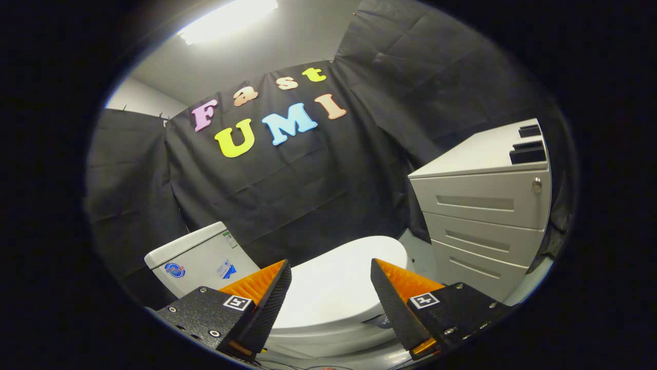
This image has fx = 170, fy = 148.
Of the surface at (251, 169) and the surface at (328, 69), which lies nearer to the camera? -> The surface at (251, 169)
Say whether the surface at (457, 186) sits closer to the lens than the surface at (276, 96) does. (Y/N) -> Y
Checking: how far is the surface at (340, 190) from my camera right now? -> Approximately 1054 millimetres
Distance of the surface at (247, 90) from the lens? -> Approximately 958 millimetres
